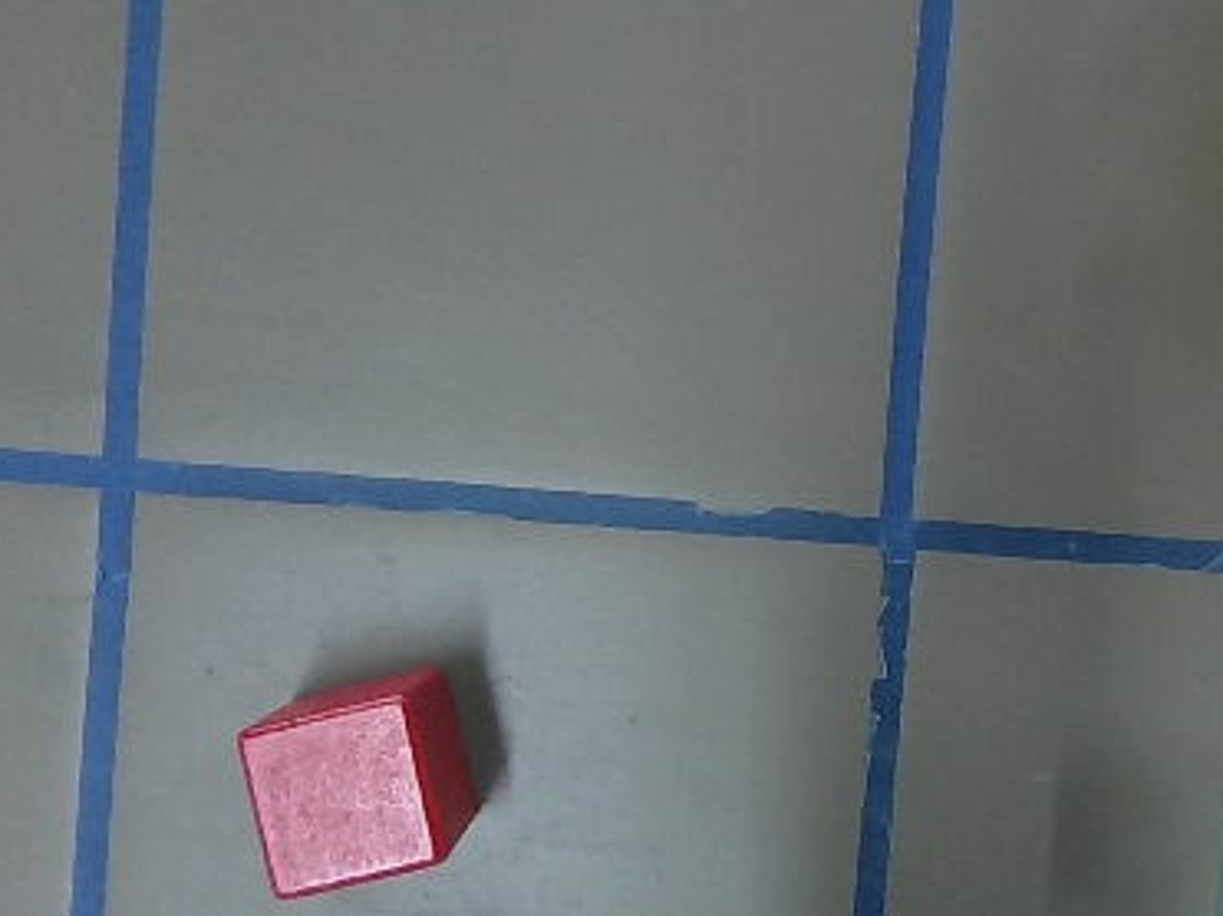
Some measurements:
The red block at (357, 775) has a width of 63 mm.
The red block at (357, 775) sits 427 mm from the camera.
